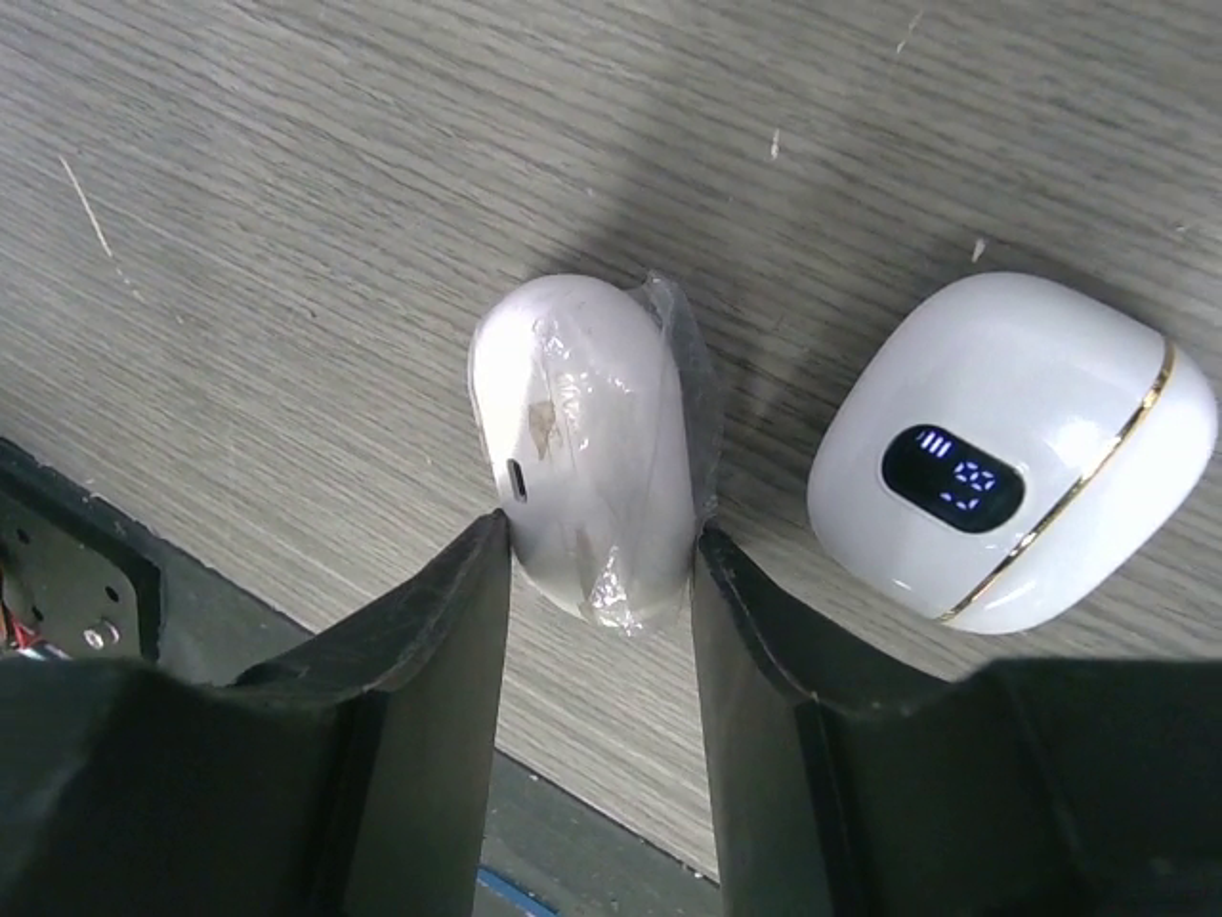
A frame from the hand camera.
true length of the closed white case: 6.5cm
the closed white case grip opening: 4.1cm
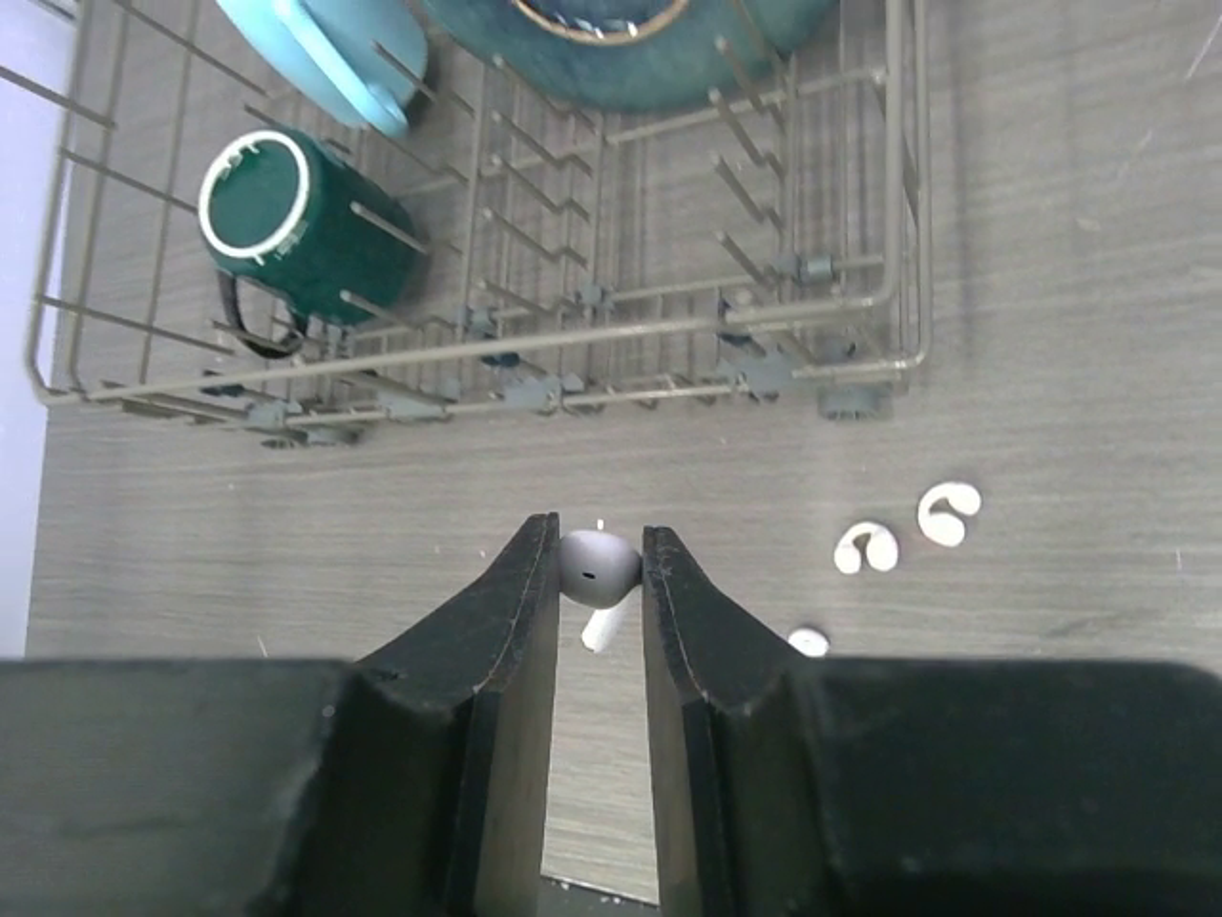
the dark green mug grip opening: 8.0cm
